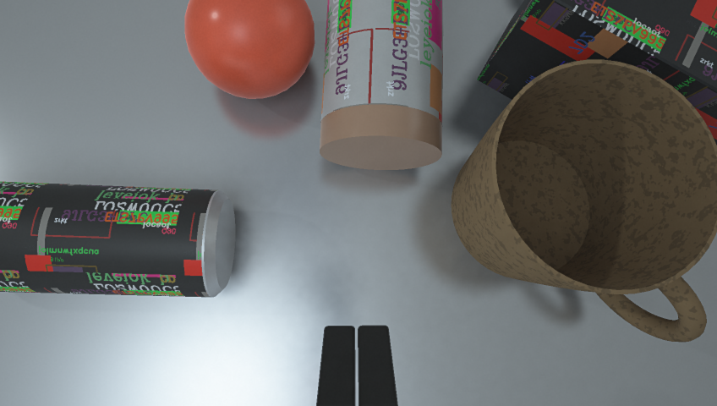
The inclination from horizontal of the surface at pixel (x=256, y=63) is 53°.
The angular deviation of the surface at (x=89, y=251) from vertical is 74°.
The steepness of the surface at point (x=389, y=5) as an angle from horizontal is 1°.
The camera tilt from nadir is 11°.
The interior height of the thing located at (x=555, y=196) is 8.6 centimetres.
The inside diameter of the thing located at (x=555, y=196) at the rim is 9.4 centimetres.
